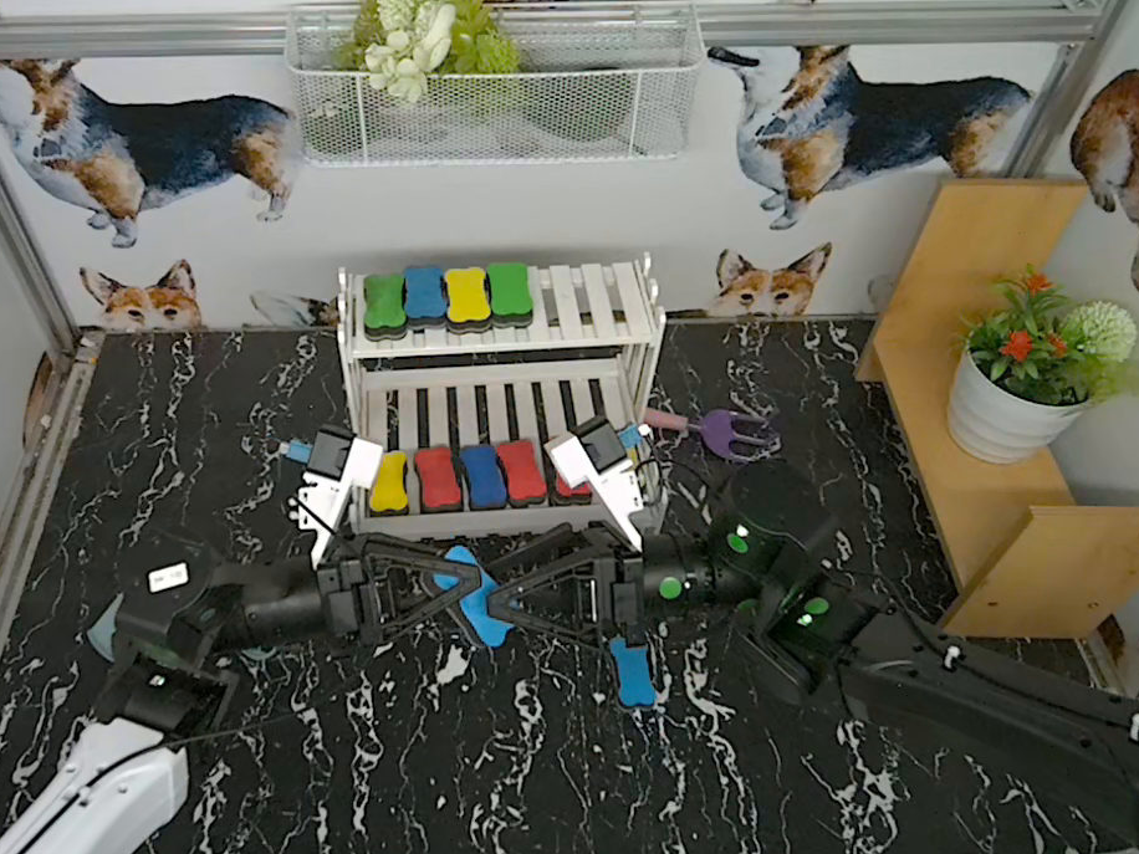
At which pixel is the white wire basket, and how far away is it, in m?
(582, 65), 0.955 m
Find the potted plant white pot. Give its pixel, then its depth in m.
(1033, 359), 0.902 m
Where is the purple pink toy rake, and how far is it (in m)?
(725, 429), 1.131 m
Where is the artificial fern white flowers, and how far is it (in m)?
(419, 26), 0.804 m
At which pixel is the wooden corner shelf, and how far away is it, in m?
(1023, 560), 0.831 m
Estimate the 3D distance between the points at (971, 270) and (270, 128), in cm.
80.3
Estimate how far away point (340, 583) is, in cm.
59.7
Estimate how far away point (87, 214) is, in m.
1.131
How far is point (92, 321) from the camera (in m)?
1.272
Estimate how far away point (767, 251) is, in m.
1.204
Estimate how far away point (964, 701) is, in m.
0.528
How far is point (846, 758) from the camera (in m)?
0.876
